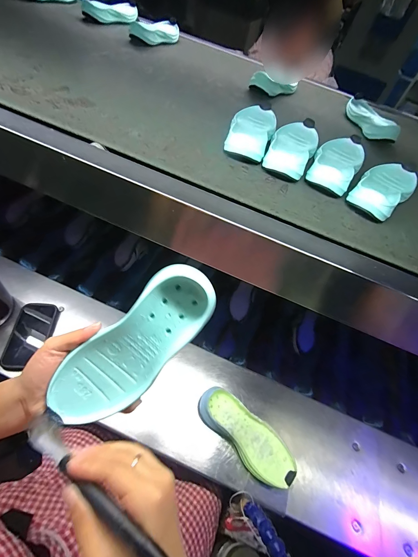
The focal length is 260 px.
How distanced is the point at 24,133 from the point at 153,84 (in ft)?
1.076

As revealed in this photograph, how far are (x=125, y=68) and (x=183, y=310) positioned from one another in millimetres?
629

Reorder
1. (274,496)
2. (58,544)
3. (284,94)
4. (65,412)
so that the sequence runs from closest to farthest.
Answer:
(65,412), (58,544), (274,496), (284,94)

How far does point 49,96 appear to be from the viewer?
1.453ft

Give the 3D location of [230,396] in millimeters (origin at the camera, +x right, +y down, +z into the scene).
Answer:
(47, 260, 576)

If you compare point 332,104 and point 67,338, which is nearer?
point 67,338

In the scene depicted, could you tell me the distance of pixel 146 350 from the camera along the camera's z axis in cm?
27.3

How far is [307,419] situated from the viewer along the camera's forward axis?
62.2 centimetres

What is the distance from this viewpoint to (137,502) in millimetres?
185

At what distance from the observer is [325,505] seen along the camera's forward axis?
54.0 cm

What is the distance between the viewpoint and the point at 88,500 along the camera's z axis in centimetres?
19.6

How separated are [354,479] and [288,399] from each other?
198mm

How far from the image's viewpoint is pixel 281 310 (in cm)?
83.1

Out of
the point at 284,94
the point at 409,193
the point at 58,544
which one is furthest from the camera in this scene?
the point at 284,94

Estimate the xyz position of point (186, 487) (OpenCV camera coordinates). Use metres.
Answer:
(-0.047, 0.436, 0.547)

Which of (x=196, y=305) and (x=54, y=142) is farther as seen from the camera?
(x=54, y=142)

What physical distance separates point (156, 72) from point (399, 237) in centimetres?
61.2

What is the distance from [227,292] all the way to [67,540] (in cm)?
60.2

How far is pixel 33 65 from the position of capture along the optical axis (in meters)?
0.483

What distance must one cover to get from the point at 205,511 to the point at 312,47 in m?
1.474

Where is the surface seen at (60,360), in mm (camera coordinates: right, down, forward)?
(-149, 82, 263)

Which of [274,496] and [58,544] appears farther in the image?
[274,496]

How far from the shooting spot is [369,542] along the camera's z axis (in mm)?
514
